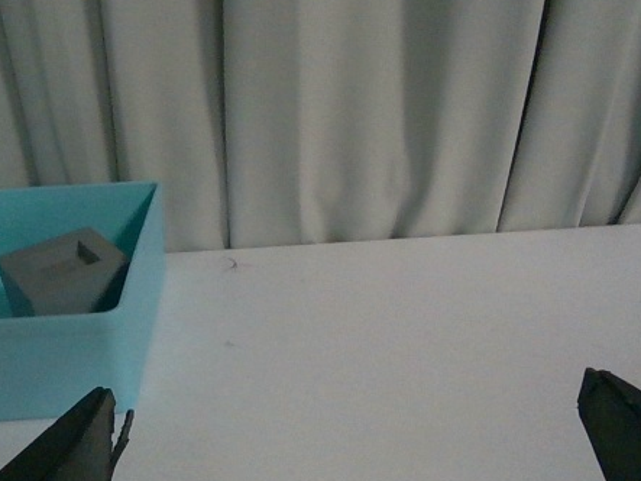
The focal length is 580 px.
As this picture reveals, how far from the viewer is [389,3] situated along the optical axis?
1.867 ft

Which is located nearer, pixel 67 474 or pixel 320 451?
pixel 67 474

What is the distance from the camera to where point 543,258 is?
65.1 cm

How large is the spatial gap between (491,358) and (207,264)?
1.018 feet

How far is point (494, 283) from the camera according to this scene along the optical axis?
609mm

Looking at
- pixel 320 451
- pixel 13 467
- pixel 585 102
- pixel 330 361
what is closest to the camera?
pixel 13 467

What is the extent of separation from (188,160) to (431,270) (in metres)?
0.284

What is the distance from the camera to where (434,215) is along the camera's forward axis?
27.06 inches

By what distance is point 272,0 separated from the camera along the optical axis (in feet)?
1.709

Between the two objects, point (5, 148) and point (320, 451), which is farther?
point (5, 148)

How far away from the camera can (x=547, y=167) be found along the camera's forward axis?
66.6 cm

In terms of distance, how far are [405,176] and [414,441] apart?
331 millimetres

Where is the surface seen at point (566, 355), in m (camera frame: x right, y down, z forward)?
(0.213, 0.101, 0.512)

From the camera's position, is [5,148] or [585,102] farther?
[585,102]

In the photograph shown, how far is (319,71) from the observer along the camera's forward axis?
1.883 ft

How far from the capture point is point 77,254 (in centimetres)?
51.1

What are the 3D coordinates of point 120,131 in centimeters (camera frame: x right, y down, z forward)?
(-20.0, -10.9, 56.7)

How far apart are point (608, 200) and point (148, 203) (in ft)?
1.773

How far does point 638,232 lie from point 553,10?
0.939 ft

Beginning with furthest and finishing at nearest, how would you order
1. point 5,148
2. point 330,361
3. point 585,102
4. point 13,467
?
1. point 585,102
2. point 5,148
3. point 330,361
4. point 13,467

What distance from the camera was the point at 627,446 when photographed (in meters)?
0.091

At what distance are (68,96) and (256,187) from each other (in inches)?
8.22

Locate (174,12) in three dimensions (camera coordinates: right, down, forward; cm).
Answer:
(-13.5, -21.0, 53.0)
